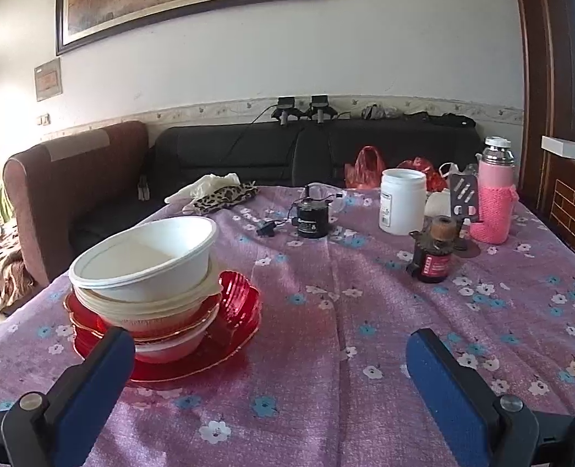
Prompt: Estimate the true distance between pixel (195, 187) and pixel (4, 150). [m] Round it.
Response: That's roughly 2.8 meters.

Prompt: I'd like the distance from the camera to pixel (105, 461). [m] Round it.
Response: I'd estimate 0.2 meters.

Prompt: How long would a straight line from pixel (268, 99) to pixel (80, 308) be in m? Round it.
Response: Close to 1.7 meters.

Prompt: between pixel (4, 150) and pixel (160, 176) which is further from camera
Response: Pixel (4, 150) is deeper.

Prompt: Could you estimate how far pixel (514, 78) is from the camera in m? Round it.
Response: It's 1.5 meters away.

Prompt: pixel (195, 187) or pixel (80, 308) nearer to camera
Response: I'd say pixel (80, 308).

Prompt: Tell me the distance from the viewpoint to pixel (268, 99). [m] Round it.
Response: Depth: 1.8 meters.

